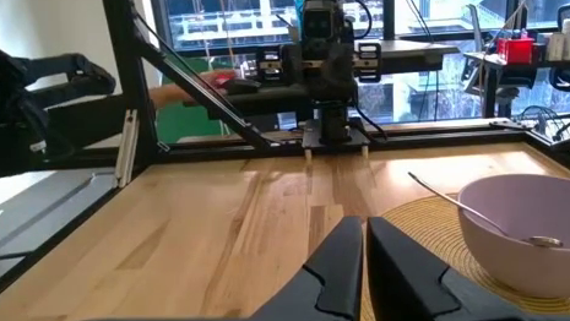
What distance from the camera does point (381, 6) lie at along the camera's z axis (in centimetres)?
153.0

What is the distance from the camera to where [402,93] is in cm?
322.9

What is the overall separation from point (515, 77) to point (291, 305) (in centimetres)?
329.5

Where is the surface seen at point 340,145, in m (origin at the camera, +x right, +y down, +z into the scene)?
(0.104, -0.028, 0.733)

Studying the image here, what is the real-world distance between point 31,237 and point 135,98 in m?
0.294

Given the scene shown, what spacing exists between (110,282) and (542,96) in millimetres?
3574

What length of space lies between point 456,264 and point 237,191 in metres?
0.350

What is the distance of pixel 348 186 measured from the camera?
59.6 cm

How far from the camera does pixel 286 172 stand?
68.4 cm

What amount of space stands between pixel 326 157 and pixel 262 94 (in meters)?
0.414

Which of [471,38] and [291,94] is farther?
[471,38]

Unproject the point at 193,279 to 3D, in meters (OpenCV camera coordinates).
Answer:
(-0.092, 0.122, 0.417)

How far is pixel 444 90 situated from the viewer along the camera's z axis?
10.536 ft

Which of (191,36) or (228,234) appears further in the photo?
(191,36)

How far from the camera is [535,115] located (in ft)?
10.211

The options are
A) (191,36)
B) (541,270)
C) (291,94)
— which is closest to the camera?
(541,270)

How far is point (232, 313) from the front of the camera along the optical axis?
1.182 feet

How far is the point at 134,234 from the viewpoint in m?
0.527

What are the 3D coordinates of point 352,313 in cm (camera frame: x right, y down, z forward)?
(1.0, 2.4, 6.0)

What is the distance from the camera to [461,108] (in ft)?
10.553

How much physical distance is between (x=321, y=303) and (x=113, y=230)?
54.0cm

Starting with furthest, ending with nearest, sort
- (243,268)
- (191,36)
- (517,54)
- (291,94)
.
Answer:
(191,36), (517,54), (291,94), (243,268)

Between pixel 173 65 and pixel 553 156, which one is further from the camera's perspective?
pixel 173 65
